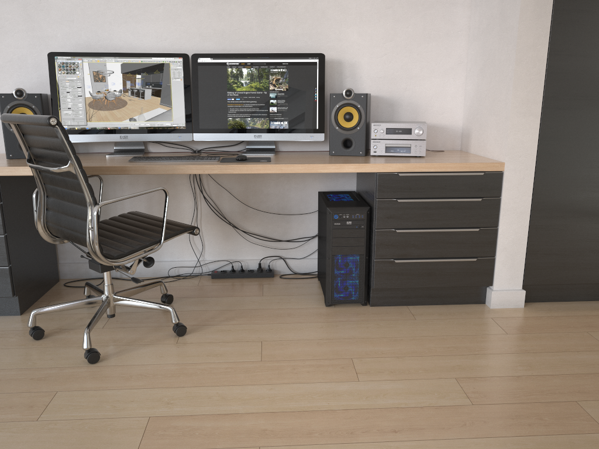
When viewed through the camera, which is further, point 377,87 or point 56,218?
point 377,87

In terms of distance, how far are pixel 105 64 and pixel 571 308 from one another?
8.96 feet

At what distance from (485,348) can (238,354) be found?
106 centimetres

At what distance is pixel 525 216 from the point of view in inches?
101

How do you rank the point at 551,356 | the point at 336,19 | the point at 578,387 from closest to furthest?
the point at 578,387 < the point at 551,356 < the point at 336,19

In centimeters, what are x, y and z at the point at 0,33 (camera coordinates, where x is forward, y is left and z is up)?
(278, 160, 102)

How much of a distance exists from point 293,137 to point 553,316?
5.27 ft

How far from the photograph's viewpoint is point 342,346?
2.26 metres

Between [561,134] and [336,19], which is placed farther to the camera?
[336,19]

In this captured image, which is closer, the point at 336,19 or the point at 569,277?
the point at 569,277

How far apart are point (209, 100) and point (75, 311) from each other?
1302 millimetres

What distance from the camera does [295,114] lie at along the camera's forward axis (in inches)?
110

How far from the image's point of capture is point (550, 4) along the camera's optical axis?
7.67 feet

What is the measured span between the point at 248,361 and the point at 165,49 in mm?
1765

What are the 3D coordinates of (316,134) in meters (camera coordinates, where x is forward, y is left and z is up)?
(2.81, -0.09, 0.49)

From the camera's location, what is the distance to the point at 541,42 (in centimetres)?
238

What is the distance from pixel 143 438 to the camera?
166 centimetres

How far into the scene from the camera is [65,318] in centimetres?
255

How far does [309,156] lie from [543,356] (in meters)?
1.46

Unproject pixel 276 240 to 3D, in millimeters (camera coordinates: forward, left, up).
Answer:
(3145, 140, -98)

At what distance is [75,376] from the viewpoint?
79.5 inches

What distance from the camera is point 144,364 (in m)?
2.11

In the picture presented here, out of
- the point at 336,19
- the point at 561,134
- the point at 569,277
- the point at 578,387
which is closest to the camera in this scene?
the point at 578,387
